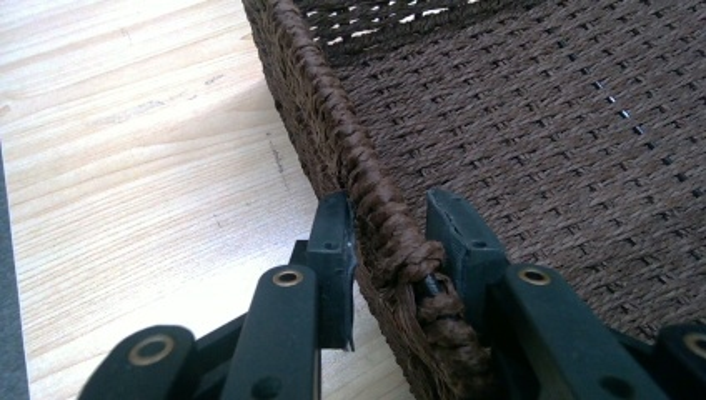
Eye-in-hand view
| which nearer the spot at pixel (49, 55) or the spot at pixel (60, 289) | spot at pixel (60, 289) |
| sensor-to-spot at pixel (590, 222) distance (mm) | 183 |
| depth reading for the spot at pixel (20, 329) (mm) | 180 |
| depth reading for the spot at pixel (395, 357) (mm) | 168 |
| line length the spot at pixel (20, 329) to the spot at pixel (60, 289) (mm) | 24 |
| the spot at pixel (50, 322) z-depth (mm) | 181 |
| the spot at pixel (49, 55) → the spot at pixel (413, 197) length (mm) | 264 |
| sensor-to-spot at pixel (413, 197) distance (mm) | 187 |
